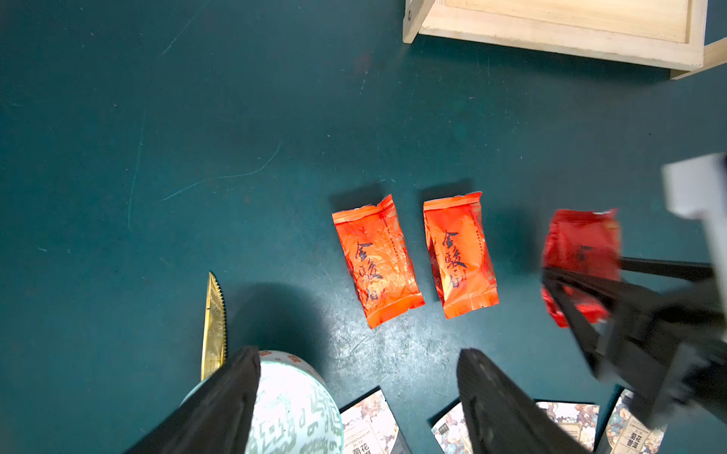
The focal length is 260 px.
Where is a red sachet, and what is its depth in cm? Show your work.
Location: (367, 226)
Endpoints: (362, 207), (395, 316)
Size in pixels = √((395 - 362)² + (316 - 207)²) = 114 px
True size ≈ 9.3 cm
Distance = focal length · true size / size in pixels = 260 · 9.3 / 114 = 21.2 cm
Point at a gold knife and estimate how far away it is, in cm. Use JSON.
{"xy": [216, 324], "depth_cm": 21.9}
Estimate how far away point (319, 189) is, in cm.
22.8
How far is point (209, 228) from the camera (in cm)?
21.6
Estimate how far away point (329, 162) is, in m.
0.228
